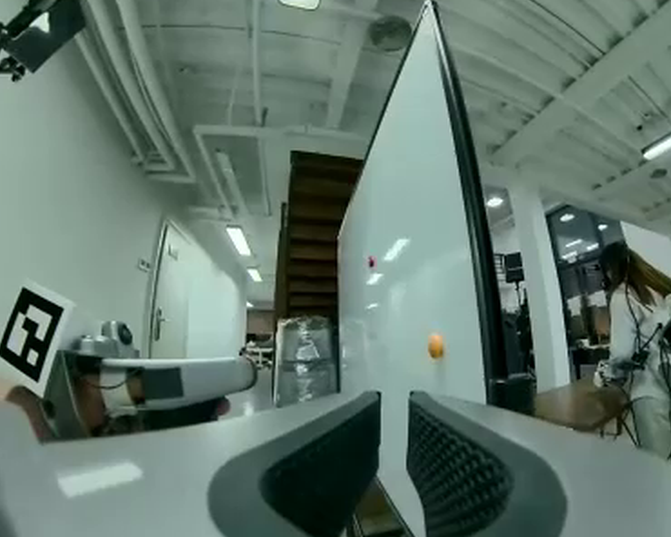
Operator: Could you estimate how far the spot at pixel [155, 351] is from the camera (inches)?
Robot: 106.0
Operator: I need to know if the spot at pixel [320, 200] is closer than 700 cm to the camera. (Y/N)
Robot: Y.
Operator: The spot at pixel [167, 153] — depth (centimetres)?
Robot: 206.0
